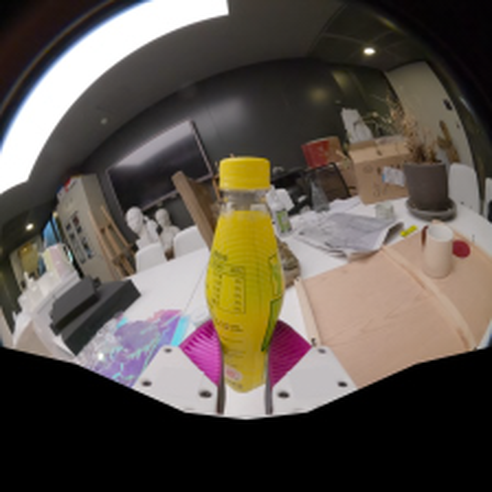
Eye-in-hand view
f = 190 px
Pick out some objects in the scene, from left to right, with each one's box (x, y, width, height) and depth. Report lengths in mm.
iridescent plastic bag: [77, 310, 110, 77], 399 mm
black television: [108, 121, 105, 94], 2255 mm
white plaster bust: [125, 206, 35, 42], 2283 mm
white chair: [136, 244, 31, 28], 1706 mm
white plaster bust: [154, 209, 26, 44], 2364 mm
white chair: [174, 226, 32, 31], 1542 mm
newspaper: [294, 213, 108, 48], 591 mm
red box: [301, 138, 31, 31], 1850 mm
cardboard box: [349, 136, 62, 68], 700 mm

